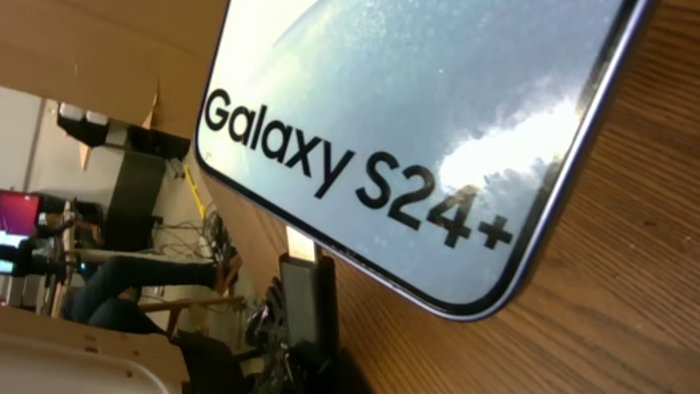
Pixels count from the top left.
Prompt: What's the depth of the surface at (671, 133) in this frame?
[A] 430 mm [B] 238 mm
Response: B

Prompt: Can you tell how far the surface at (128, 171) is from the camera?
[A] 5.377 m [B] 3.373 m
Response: B

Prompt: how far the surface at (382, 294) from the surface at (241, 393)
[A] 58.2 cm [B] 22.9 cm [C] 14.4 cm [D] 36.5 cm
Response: C

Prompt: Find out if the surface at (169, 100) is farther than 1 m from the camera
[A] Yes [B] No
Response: B

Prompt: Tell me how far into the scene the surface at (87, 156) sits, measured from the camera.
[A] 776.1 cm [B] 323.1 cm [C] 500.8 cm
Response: B

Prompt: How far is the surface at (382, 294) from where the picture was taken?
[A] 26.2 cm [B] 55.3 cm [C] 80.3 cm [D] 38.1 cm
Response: D

